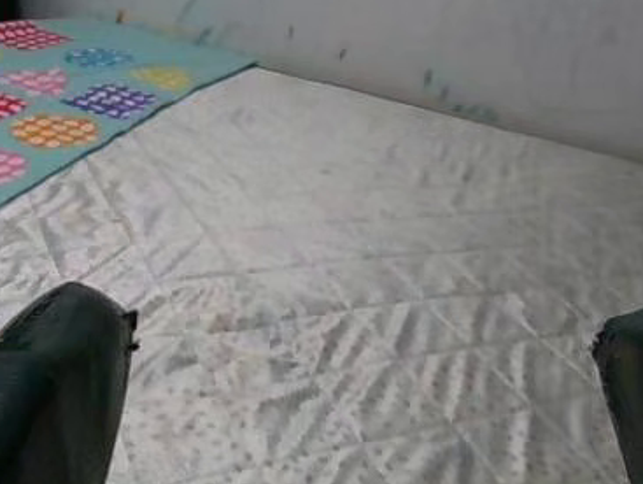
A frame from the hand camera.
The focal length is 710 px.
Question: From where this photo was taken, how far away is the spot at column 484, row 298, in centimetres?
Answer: around 85.4 cm

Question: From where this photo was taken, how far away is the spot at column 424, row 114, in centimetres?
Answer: around 142.6 cm

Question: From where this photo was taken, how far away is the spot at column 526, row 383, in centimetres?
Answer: around 72.3 cm

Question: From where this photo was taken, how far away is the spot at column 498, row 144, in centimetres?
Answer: around 133.9 cm

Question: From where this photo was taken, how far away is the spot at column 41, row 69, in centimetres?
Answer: around 130.5 cm

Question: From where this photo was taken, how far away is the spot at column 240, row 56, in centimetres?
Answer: around 154.6 cm

